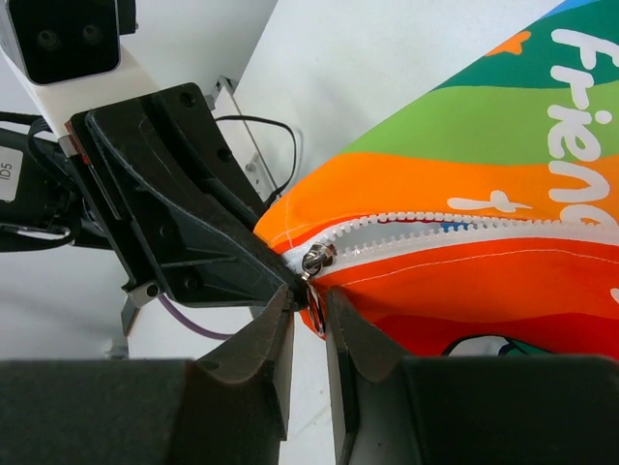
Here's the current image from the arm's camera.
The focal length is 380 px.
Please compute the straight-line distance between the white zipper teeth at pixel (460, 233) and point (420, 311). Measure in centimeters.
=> ~3.3 centimeters
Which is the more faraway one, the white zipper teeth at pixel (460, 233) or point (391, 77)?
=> point (391, 77)
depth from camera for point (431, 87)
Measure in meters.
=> ~0.310 meters
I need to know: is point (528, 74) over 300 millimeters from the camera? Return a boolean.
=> false
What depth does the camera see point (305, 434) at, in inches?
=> ~14.4 inches
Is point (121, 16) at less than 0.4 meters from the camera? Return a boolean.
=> true
